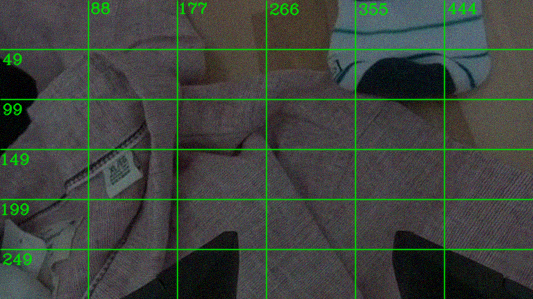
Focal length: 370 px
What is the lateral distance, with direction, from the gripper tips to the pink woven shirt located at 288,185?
Left: 7 millimeters.

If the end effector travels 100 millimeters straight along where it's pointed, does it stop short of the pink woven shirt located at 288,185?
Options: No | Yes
No

